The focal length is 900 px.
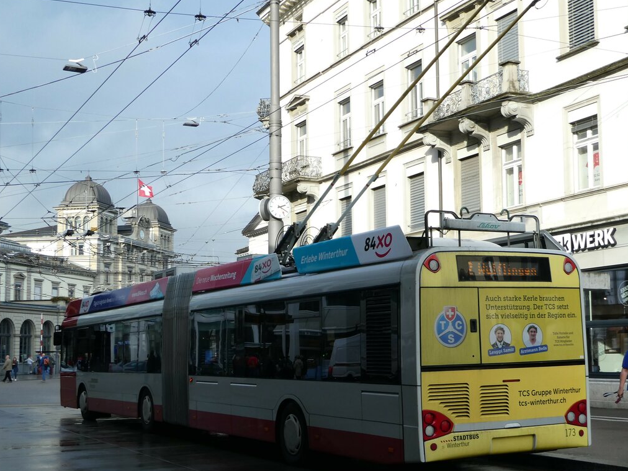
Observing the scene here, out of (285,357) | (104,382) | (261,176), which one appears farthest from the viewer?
(261,176)

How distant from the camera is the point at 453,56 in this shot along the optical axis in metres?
26.2

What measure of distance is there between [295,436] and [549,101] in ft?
43.4

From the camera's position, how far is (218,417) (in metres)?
14.8

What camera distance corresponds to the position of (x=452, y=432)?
9674 millimetres

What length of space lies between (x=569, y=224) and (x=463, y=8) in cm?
760

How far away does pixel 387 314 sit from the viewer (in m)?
10.3

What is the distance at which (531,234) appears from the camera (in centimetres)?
1231

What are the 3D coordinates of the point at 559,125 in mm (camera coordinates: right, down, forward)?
(6055, -2710, 21978)

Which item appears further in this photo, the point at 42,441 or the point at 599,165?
the point at 599,165

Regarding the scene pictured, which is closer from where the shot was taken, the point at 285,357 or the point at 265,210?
the point at 285,357

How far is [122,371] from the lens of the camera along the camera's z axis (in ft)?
63.9

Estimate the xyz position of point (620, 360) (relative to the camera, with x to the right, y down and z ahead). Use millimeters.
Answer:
(6990, 2847, 20306)

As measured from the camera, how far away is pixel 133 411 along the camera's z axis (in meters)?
18.8

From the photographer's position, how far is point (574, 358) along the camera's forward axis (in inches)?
418

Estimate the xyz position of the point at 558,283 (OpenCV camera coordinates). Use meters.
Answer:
(2.94, 0.58, 10.70)

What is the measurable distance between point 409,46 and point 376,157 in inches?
151

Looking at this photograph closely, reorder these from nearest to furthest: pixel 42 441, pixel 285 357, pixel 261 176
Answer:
pixel 285 357, pixel 42 441, pixel 261 176

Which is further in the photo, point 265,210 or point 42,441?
point 265,210

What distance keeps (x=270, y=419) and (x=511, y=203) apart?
12862mm

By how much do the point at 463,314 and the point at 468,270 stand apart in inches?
20.1

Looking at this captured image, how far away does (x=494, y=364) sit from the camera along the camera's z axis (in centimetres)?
1009

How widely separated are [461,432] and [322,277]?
3.12 metres
